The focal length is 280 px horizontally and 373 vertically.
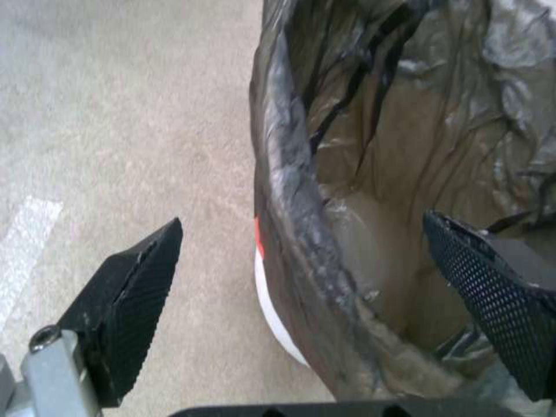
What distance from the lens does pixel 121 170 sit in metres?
0.372

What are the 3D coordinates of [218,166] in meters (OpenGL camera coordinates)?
(-0.083, 0.050, -0.400)

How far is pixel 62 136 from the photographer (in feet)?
1.222

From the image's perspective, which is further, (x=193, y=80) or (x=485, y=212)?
(x=193, y=80)

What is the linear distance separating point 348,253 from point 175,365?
0.239 meters

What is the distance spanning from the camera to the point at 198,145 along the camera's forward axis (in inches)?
15.95

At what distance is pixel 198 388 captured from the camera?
30.8 centimetres

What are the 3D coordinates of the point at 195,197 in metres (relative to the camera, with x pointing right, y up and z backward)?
(-0.110, 0.016, -0.378)

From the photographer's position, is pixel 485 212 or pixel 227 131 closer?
pixel 485 212

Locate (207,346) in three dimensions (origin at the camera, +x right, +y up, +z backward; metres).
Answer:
(-0.081, -0.113, -0.323)

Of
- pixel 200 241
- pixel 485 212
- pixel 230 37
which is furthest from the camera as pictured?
pixel 230 37

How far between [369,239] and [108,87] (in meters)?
0.410

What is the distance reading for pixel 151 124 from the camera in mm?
403

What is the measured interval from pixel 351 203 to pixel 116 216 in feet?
1.017

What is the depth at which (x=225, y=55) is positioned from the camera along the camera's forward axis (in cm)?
47.1

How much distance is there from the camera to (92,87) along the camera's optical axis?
405 mm

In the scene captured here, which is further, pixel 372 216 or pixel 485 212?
pixel 372 216

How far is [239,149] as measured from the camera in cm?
41.6

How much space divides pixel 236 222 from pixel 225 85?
0.180 metres

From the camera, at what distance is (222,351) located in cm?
32.4

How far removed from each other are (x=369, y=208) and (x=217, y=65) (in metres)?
0.295

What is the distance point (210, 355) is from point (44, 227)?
228 mm

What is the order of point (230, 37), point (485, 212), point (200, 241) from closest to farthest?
point (485, 212) → point (200, 241) → point (230, 37)
